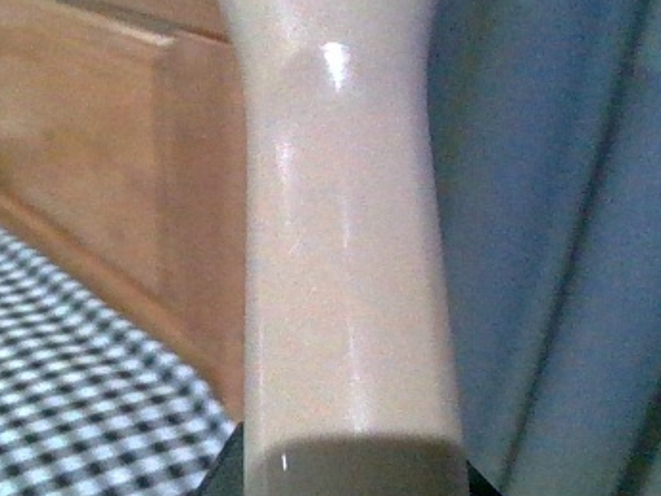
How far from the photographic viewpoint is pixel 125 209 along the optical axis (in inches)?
24.27

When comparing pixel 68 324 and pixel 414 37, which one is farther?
pixel 68 324

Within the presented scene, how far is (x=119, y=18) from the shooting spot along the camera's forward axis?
58.5 cm

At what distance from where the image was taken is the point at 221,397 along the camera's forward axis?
568 millimetres

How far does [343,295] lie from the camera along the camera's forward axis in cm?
7.9

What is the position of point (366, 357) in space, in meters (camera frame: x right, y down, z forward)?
(0.004, 0.011, 0.076)

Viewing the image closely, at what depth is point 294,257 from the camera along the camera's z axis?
83mm

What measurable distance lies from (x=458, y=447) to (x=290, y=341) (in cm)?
2.0

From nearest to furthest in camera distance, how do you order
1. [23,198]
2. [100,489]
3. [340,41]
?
1. [340,41]
2. [100,489]
3. [23,198]

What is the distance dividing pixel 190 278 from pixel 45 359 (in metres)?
0.136

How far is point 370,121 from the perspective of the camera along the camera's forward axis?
9.0cm

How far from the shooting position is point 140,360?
596 millimetres

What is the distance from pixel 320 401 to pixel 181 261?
0.518 m

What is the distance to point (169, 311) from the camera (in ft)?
1.990

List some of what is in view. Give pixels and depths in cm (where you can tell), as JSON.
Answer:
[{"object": "blue-grey curtain", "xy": [654, 157]}, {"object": "pale brush handle", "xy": [338, 138], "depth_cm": 8.8}]

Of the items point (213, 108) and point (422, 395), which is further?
point (213, 108)

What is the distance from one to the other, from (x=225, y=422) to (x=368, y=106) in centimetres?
47.5

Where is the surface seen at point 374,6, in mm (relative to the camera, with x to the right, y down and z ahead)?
(5, -30, 97)
